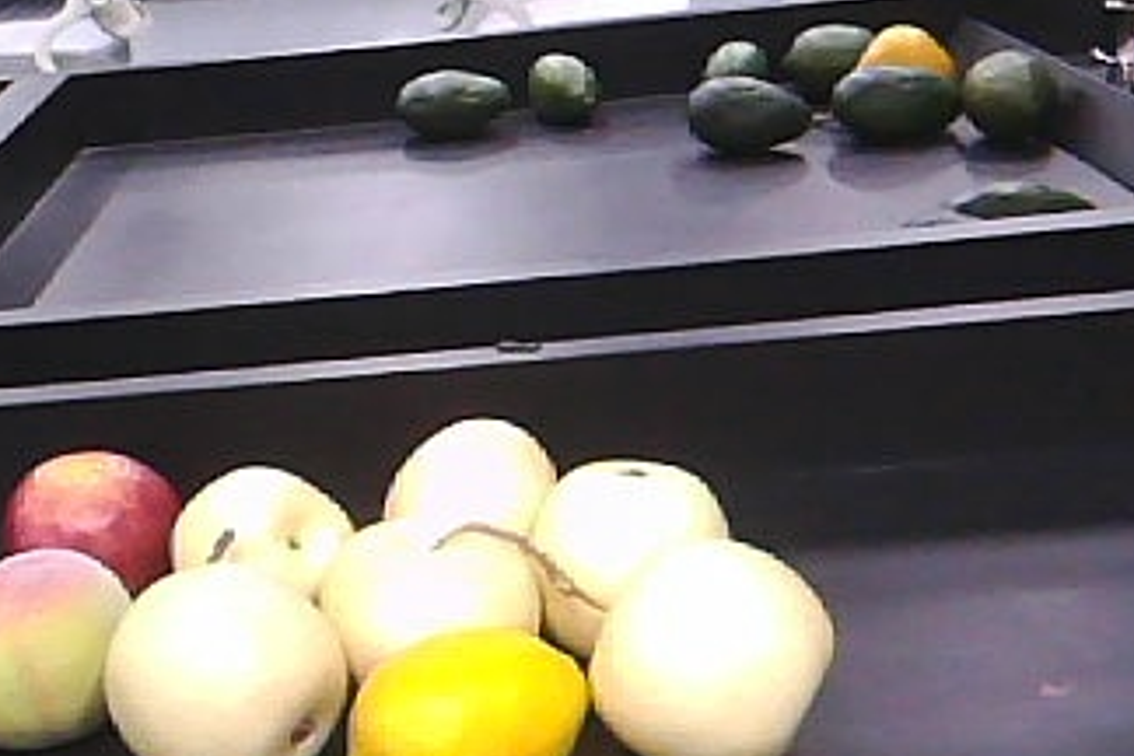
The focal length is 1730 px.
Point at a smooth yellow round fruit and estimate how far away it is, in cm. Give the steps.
Location: (481, 701)
Edge pixels: (351, 728), (584, 706)
Apparent span = √((584 − 351)² + (728 − 706)²) = 234 px
Physical span ≈ 8.1 cm
Distance from the camera = focal length × physical span / apparent span = 1730 × 8.1 / 234 = 59.9 cm
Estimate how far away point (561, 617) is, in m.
0.656
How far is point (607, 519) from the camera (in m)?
0.665
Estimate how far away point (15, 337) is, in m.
0.932
